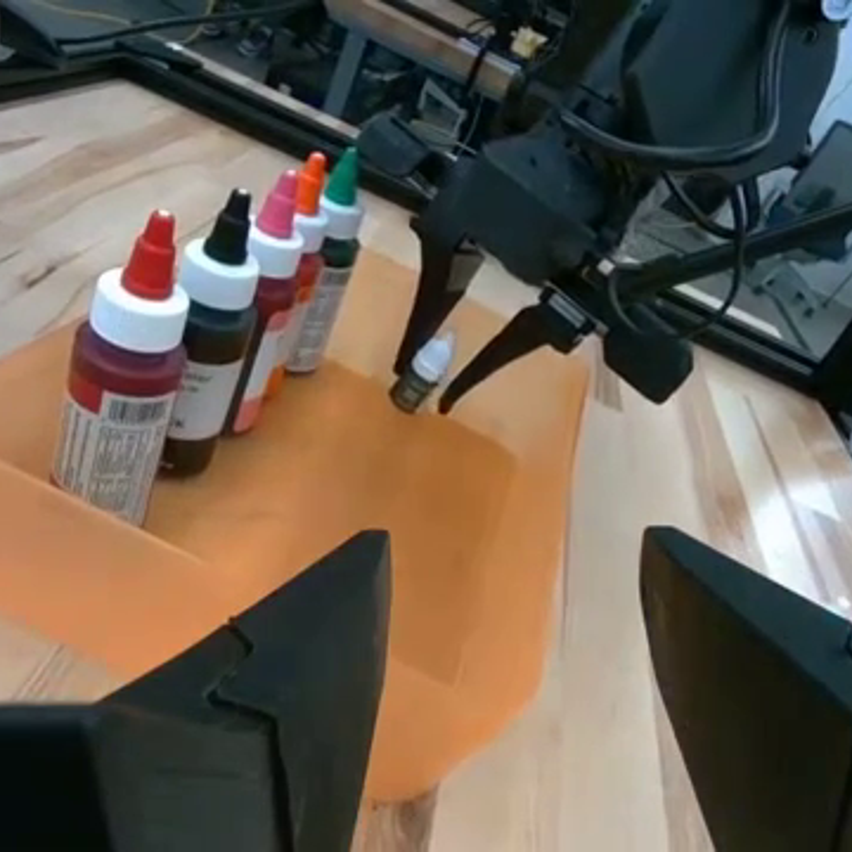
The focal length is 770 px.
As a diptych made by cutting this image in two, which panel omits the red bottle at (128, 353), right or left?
Right.
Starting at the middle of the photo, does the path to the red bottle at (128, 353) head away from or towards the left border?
Towards.
